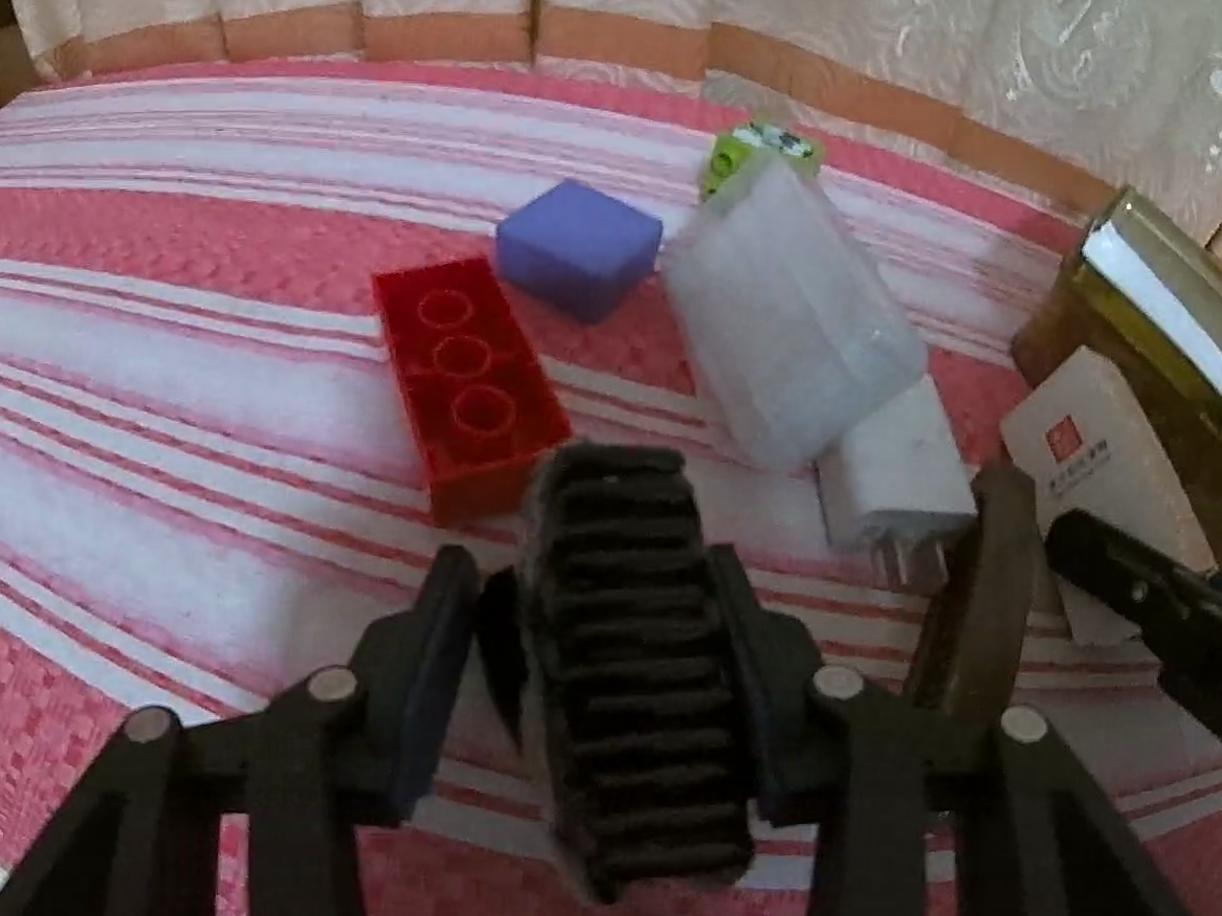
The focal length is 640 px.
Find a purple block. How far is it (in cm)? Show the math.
Position in the image: (577, 249)
Endpoints: (510, 215), (640, 280)
Apparent size = √((640 − 510)² + (280 − 215)²) = 145 px
Actual size ≈ 4.4 cm
Distance = focal length × actual size / apparent size = 640 × 4.4 / 145 = 19.4 cm
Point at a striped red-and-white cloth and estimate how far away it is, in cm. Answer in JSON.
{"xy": [88, 447], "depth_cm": 13.6}
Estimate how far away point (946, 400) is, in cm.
18.9
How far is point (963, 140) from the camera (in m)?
0.316
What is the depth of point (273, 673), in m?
0.111
